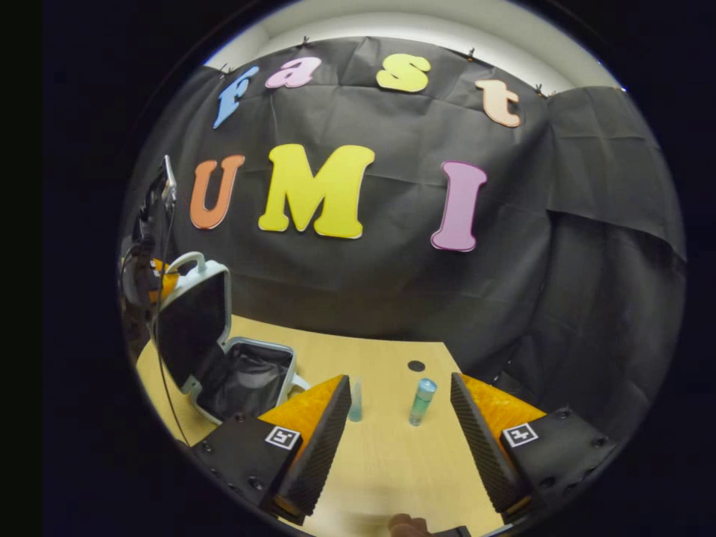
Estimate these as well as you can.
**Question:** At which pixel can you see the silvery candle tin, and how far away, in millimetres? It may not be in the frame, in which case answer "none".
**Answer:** none

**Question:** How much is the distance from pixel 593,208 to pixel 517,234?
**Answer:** The Euclidean distance from pixel 593,208 to pixel 517,234 measures 340 millimeters.

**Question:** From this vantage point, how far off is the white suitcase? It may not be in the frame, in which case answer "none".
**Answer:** The white suitcase has a depth from the camera of 516 millimeters.

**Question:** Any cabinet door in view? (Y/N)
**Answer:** N.

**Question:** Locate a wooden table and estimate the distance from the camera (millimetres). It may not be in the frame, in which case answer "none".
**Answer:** 385,462, 324 millimeters

